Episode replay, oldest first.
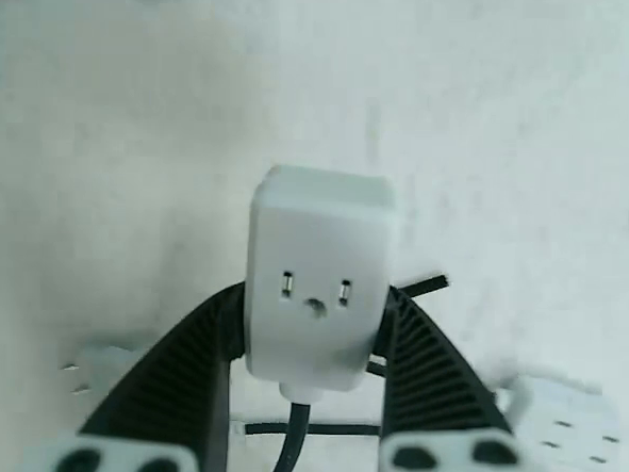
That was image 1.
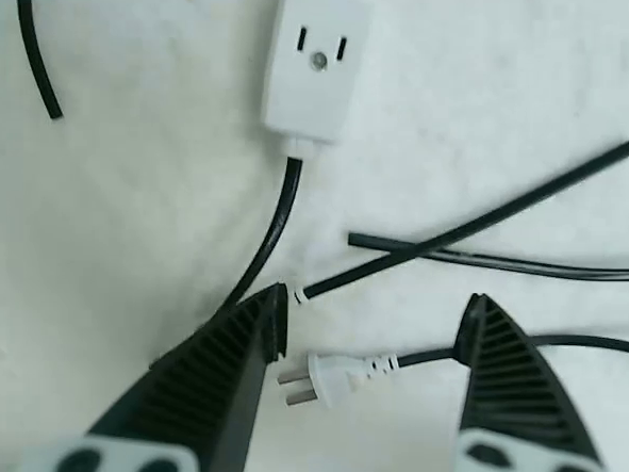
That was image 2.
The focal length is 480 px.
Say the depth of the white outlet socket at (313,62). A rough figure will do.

152 millimeters

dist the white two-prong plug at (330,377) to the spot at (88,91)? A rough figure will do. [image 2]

153 millimeters

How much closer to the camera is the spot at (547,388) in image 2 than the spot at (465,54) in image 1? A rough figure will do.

85 millimeters

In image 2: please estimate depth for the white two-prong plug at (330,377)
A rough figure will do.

216 millimeters

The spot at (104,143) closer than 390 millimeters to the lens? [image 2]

yes

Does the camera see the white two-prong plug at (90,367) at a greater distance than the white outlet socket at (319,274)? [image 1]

yes

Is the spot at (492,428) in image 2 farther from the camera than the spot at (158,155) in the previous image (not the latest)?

no

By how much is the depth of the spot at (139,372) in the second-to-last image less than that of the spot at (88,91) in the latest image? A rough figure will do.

85 millimeters

